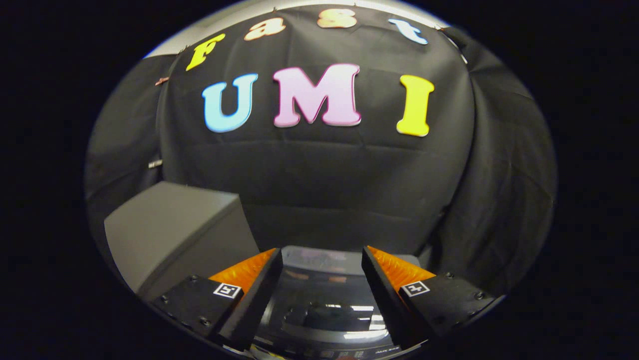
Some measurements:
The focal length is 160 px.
- Quick one: depth of the spot at (314, 154)? A rough figure will do. Answer in a sentence.
- The depth at the spot at (314, 154) is 67 centimeters.
- how far apart the spot at (264, 92) and the spot at (274, 142)
A rough figure will do. Answer in a sentence.
- The distance of the spot at (264, 92) from the spot at (274, 142) is about 27 centimeters.
- The spot at (378, 163): more than 38 centimeters from the lens or not? (yes/no)
- yes
- Report the depth value at the spot at (264, 92). A rough figure will do. Answer in a sentence.
- The z-distance from the camera to the spot at (264, 92) is 56 centimeters.
- What distance separates the spot at (410, 204) from the spot at (314, 154)? A rough figure will do. Answer in a sentence.
- distance from the spot at (410, 204) to the spot at (314, 154) is roughly 54 centimeters
- What's nearer the camera in this picture, the spot at (410, 204) or the spot at (291, 115)? Answer in a sentence.
- In the depth comparison of the spot at (410, 204) and the spot at (291, 115), the closer one is the spot at (291, 115).
